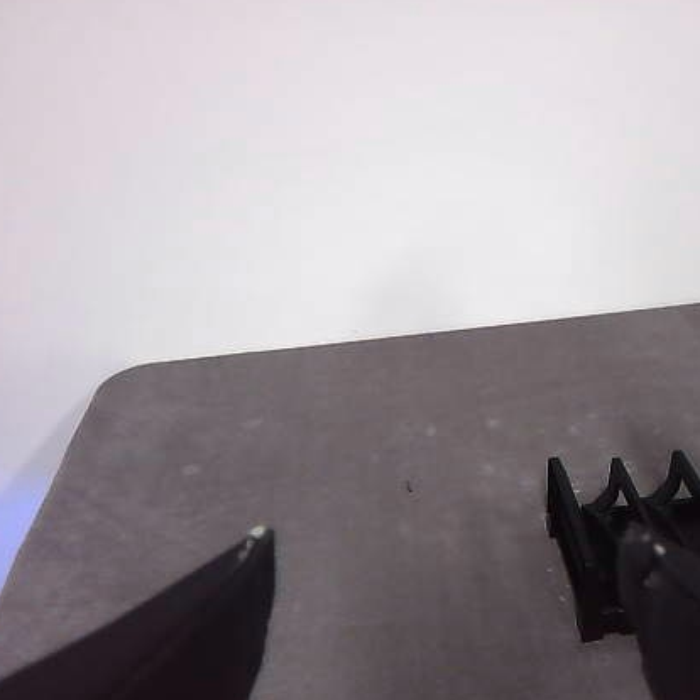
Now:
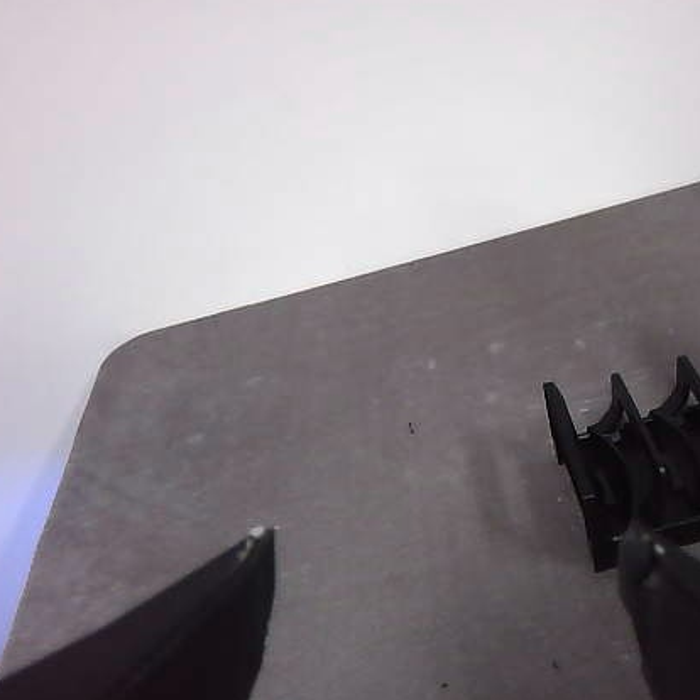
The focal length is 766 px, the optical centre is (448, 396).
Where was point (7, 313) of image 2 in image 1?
[14, 323]
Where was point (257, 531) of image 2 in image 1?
on the gripper
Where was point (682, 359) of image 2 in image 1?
[678, 453]
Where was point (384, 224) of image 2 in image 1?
[397, 296]
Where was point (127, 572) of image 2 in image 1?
[112, 590]
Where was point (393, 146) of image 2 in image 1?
[419, 227]
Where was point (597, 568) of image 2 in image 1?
[584, 639]
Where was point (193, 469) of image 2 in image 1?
[187, 498]
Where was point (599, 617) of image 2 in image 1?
[583, 684]
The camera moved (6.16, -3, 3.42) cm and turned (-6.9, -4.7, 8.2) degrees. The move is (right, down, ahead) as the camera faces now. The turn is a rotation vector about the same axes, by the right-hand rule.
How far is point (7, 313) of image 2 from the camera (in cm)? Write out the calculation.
Same point in image 1: (14, 323)
Lens distortion: small
Without the rotation = (14, 323) rotated by (6.9, 4.7, -8.2) degrees = (76, 291)
Parallax in x = 76 - 7 = 69 px
Pixels from centre = 76 - 448 = -372 px
Depth = (focal length * move right - pixels from centre * move ahead) / parallax = (766 * 6.16 - (-372) * 3.42) / 69 = (4718.56 - (-1272.24)) / 69 = 5990.8 / 69 = 86.8 cm
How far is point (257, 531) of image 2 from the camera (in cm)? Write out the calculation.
Same point in image 1: it moves with the camera, so can't triangulate
Depth ~ 63.8 cm
